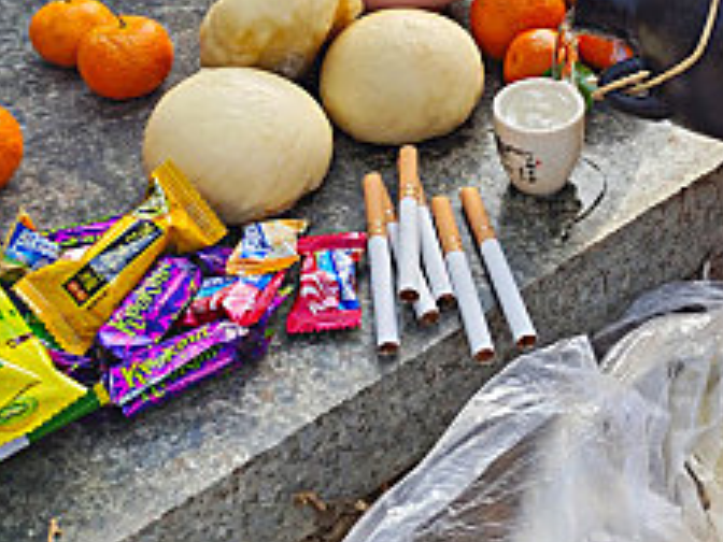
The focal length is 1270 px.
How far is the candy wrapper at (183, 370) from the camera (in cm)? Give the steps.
Edges: (108, 400), (246, 328)
Real size: about 6.6 cm
Apparent size = sqrt((246 - 108)^2 + (400 - 328)^2) = 156 px
Distance from the camera = focal length * real size / apparent size = 1270 * 6.6 / 156 = 53.7 cm
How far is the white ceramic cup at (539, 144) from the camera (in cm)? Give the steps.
Edges: (539, 77), (539, 197)
Real size: about 5.8 cm
Apparent size = 197 - 77 = 120 px
Distance from the camera = focal length * real size / apparent size = 1270 * 5.8 / 120 = 61.4 cm
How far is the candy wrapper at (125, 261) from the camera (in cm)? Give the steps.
Edges: (40, 327), (199, 193)
Real size: about 8.9 cm
Apparent size = sqrt((199 - 40)^2 + (327 - 193)^2) = 208 px
Distance from the camera = focal length * real size / apparent size = 1270 * 8.9 / 208 = 54.3 cm
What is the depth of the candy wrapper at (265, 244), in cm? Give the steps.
Edges: (228, 255), (299, 256)
Real size: about 3.2 cm
Apparent size = sqrt((299 - 228)^2 + (256 - 255)^2) = 71 px
Distance from the camera = focal length * real size / apparent size = 1270 * 3.2 / 71 = 57.2 cm
